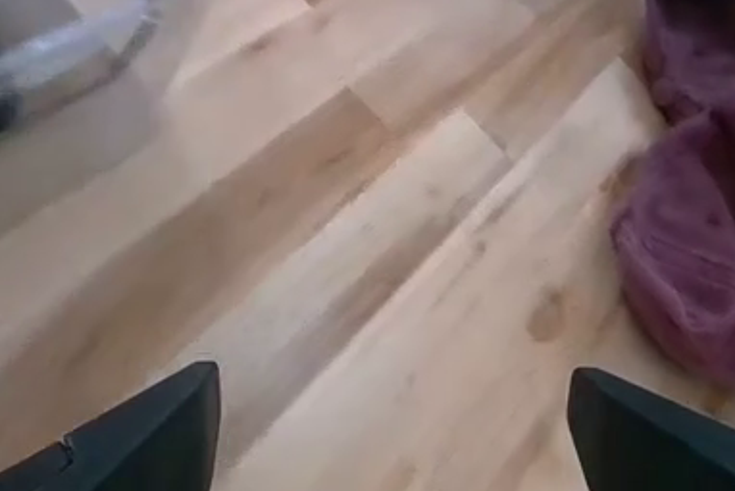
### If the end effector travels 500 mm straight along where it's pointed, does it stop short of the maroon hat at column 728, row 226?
No

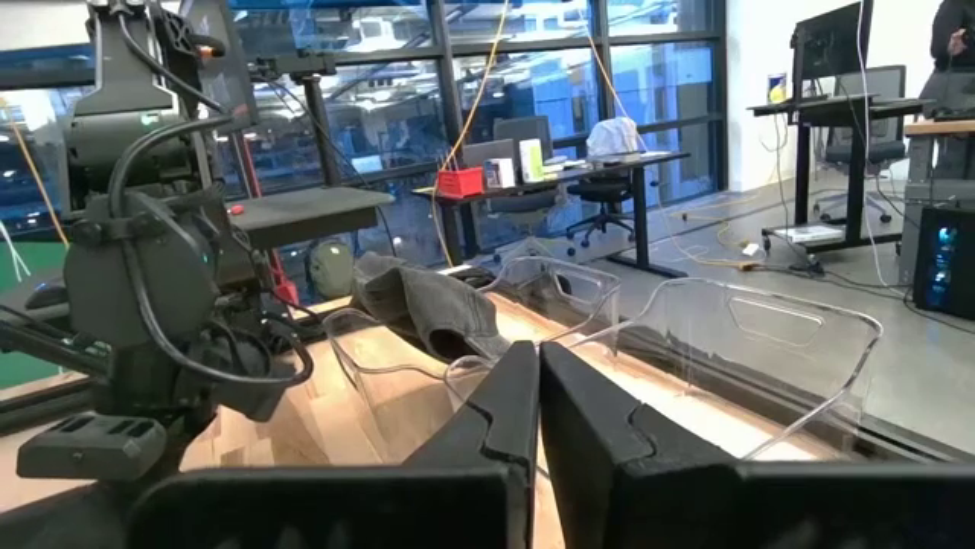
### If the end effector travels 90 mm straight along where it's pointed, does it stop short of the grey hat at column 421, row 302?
Yes

